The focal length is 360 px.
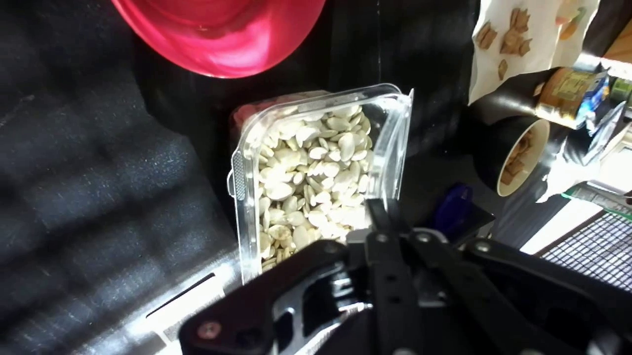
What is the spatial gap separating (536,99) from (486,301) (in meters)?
0.606

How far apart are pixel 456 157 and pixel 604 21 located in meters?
0.379

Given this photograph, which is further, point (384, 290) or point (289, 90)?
point (289, 90)

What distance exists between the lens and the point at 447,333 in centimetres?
8.6

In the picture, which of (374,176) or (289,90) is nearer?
(289,90)

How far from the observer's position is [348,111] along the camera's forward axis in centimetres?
26.4

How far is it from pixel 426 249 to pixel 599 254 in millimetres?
1920

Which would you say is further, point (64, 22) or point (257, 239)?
point (257, 239)

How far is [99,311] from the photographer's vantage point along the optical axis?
0.884 ft

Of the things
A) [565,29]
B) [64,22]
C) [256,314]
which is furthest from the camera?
[565,29]

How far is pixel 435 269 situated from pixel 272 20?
0.184 meters

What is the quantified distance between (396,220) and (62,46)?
0.186m

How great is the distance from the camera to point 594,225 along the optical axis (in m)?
1.667

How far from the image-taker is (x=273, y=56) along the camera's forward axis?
212mm

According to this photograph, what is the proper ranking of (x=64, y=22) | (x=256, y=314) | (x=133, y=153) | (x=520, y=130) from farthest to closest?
(x=520, y=130) > (x=133, y=153) > (x=64, y=22) > (x=256, y=314)

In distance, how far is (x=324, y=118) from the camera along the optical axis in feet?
0.883

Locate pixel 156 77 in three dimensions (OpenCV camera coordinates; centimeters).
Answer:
(-9.8, -6.2, 21.9)

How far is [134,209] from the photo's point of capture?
24.9 cm

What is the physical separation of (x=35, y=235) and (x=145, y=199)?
0.063 m

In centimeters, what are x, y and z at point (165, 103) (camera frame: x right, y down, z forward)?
(-9.7, -4.8, 22.9)

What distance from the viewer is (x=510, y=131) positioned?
0.462 meters

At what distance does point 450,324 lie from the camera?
89 mm

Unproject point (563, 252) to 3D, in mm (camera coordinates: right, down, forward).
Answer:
(1098, 328, 1630)
